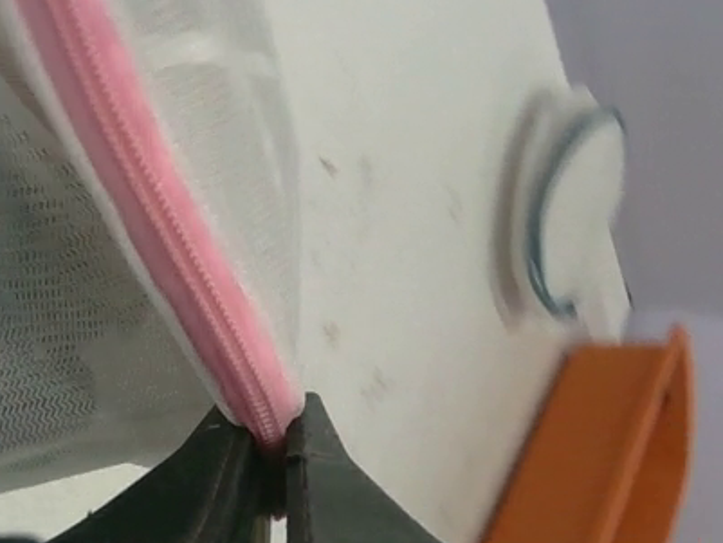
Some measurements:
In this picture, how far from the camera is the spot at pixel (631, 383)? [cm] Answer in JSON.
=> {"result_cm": 73.2}
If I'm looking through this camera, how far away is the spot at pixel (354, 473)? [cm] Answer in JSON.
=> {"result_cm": 9.9}
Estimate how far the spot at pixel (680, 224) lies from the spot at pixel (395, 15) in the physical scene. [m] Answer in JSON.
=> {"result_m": 0.554}
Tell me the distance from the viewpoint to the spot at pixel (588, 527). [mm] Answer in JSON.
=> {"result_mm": 638}
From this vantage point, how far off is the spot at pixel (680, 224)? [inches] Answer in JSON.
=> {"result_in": 35.2}
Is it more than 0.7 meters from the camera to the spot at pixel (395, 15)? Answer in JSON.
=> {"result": false}
